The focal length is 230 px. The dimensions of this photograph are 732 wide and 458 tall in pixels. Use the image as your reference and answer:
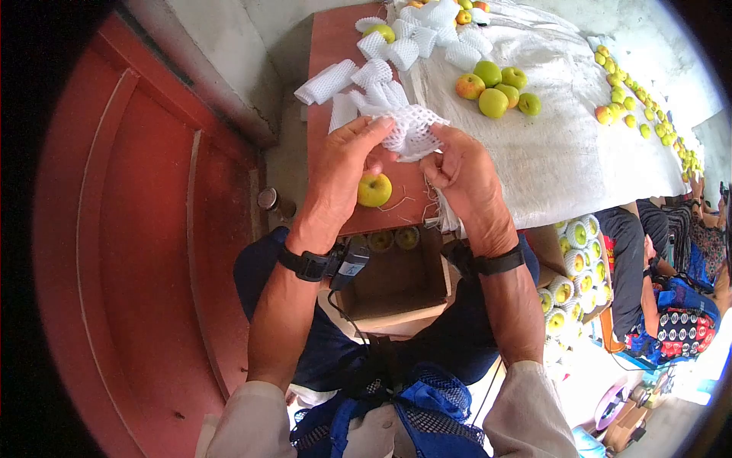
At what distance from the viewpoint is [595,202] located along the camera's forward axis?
409 mm

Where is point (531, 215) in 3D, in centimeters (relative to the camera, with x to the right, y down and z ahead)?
(28.2, -4.1, 39.7)

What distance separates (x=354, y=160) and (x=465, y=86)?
352mm

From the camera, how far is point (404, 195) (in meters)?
0.412

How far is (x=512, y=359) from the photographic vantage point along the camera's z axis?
0.929 ft

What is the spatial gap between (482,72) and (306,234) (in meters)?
0.489

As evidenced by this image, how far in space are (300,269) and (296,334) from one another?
0.306 ft

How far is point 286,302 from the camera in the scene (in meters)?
0.250

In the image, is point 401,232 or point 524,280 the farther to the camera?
point 401,232

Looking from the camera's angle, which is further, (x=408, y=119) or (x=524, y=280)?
(x=524, y=280)

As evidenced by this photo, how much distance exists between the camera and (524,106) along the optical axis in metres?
0.404

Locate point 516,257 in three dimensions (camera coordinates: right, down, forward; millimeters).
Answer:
(162, 26, 264)

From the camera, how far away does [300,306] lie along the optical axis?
0.854 feet

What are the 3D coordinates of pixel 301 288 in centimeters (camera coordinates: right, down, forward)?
(-10.0, 6.0, 25.5)

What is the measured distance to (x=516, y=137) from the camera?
42.4 cm

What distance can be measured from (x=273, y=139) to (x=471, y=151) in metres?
0.802

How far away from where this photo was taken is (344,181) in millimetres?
224

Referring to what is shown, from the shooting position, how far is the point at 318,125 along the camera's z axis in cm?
44.1

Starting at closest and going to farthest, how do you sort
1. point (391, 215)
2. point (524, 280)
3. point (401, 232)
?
point (524, 280), point (391, 215), point (401, 232)

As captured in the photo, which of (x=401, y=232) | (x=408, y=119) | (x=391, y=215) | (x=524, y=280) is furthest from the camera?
(x=401, y=232)

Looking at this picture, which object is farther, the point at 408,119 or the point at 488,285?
the point at 488,285

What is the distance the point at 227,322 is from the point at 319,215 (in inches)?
17.67

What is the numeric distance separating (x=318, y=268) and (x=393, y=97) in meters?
0.355
